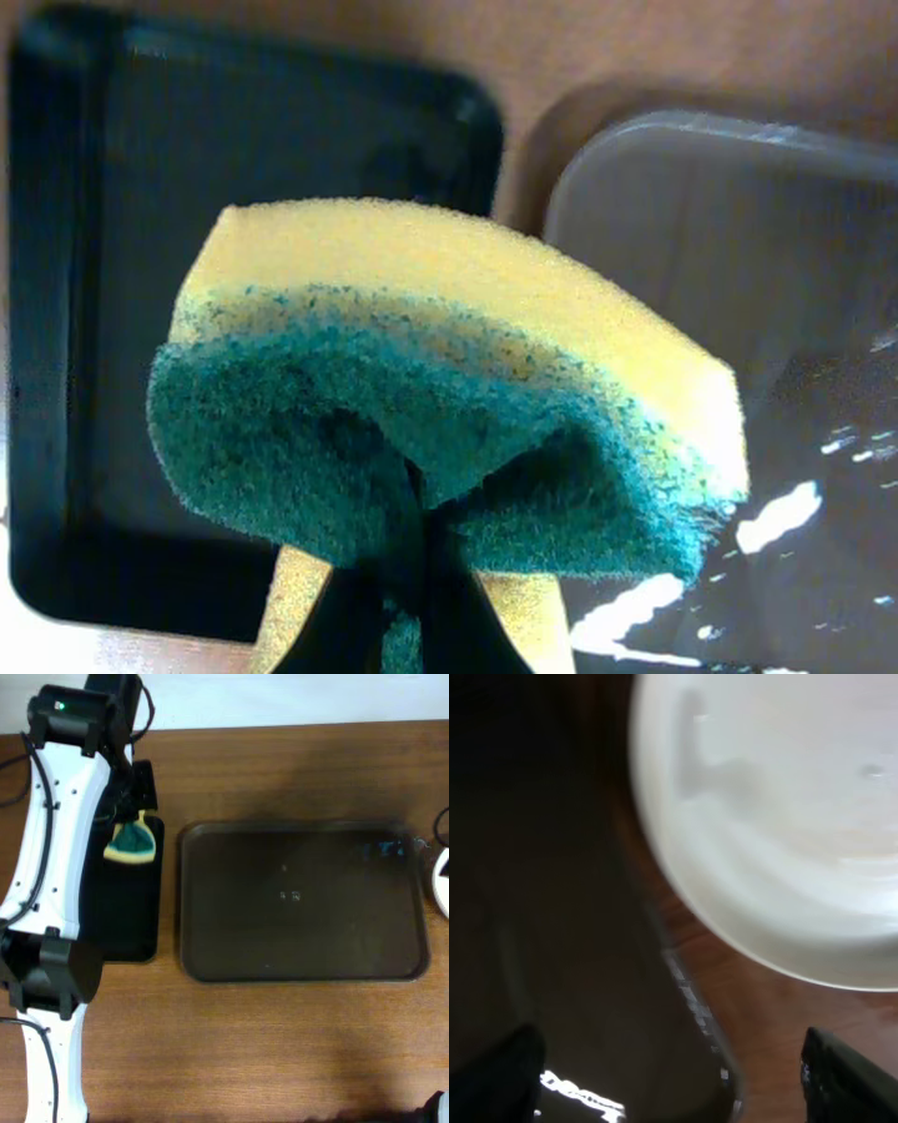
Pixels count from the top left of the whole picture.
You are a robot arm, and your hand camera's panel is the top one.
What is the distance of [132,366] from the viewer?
28.7 cm

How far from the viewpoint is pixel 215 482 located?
0.225 ft

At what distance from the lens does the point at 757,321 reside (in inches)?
12.16

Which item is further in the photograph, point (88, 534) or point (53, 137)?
point (88, 534)

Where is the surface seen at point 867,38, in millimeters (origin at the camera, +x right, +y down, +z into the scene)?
(185, -132, 280)

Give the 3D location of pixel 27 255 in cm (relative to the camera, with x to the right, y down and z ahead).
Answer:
(-19.3, -3.7, 26.3)

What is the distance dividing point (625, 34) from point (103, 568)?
14.28 inches

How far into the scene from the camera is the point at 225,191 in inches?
10.63

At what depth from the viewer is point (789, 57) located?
0.279 m

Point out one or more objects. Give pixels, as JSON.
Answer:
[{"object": "sponge", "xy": [427, 375]}]

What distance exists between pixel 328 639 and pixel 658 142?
27.4 centimetres

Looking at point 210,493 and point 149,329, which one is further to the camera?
point 149,329

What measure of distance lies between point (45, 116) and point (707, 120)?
0.959 feet

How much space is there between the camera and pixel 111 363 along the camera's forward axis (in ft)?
0.936

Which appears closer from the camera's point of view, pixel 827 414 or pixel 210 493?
pixel 210 493

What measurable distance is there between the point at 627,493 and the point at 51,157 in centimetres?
28.8

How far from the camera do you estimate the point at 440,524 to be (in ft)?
0.271

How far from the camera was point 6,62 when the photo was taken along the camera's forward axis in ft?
0.819
